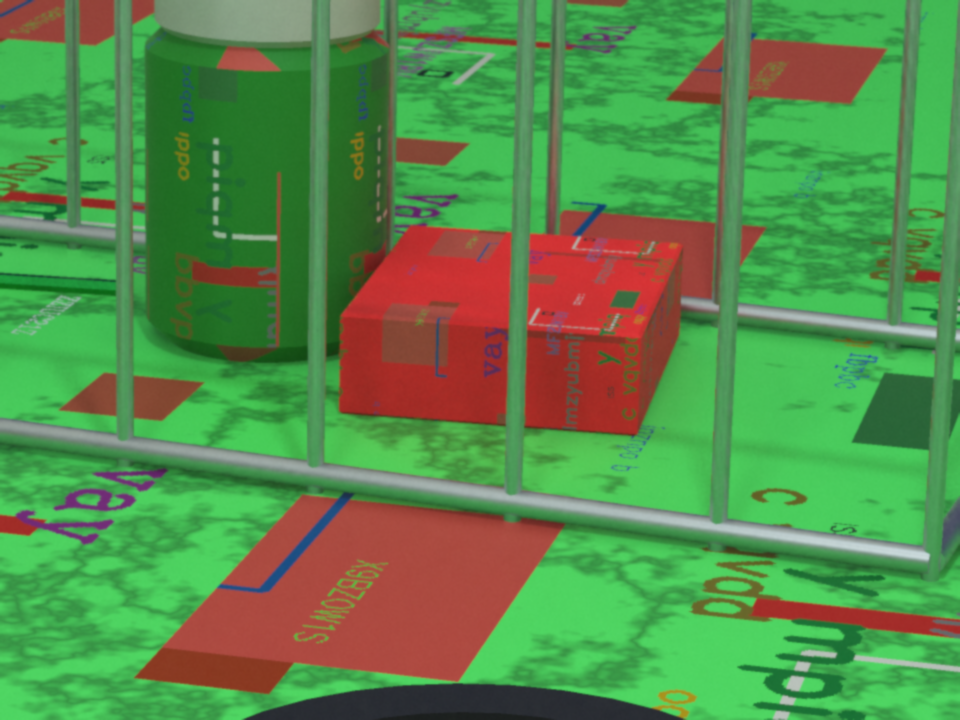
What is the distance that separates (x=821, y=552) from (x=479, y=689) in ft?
0.697

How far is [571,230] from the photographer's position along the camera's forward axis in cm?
105.5

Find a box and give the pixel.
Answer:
[458,330]

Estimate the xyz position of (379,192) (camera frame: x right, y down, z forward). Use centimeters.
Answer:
(-2.6, -4.4, 91.8)

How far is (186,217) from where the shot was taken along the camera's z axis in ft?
2.968

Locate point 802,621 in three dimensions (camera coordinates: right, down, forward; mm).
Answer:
(69, 56, 745)

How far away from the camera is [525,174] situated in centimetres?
77.7

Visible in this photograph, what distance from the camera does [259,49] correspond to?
2.919ft

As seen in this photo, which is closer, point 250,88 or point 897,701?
point 897,701

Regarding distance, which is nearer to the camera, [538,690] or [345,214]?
[538,690]

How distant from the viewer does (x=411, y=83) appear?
4.090 feet

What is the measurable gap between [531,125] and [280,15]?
5.20 inches

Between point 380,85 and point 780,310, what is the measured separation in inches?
5.09

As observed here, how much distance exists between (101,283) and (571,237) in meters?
0.134

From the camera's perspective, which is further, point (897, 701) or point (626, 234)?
point (626, 234)

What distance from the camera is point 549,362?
86.1 centimetres

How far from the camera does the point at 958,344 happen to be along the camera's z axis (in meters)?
0.934

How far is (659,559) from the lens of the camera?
30.69 inches
